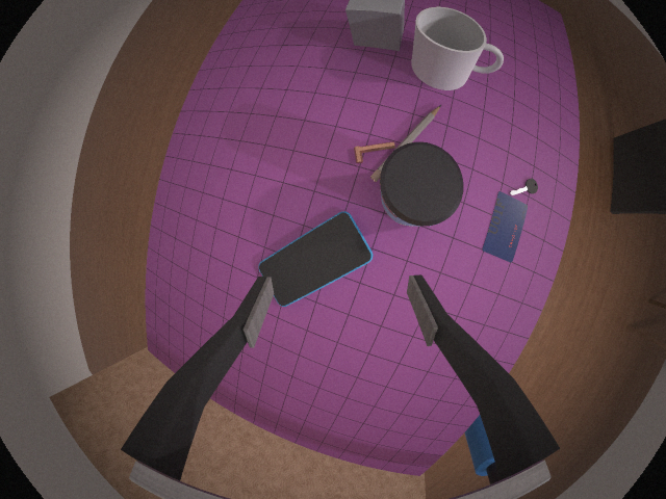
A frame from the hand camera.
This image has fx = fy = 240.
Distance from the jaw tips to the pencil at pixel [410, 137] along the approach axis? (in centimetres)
21.7 centimetres
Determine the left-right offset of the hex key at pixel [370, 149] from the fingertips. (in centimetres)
Right by 4.1 centimetres
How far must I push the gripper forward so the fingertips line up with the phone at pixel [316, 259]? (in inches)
7.3 inches
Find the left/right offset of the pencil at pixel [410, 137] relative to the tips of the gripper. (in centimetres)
Right by 9.1 centimetres
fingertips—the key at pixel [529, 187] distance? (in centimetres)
32.1 centimetres
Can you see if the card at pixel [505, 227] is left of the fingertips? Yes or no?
No
